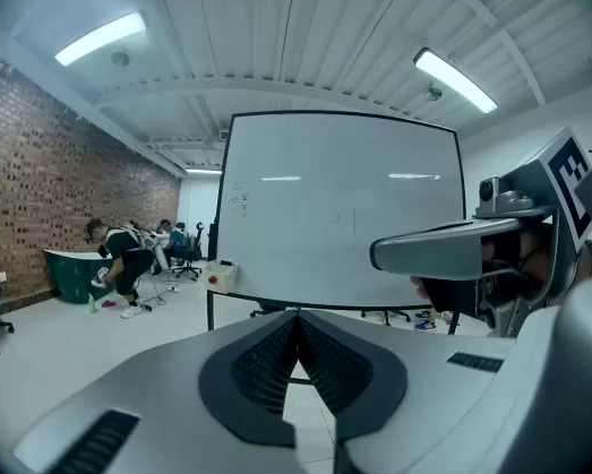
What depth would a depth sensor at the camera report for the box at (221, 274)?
0.646 meters
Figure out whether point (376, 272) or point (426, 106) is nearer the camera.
point (376, 272)
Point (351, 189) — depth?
0.687 meters
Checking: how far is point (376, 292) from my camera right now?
0.685 meters
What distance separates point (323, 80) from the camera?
1.682 meters
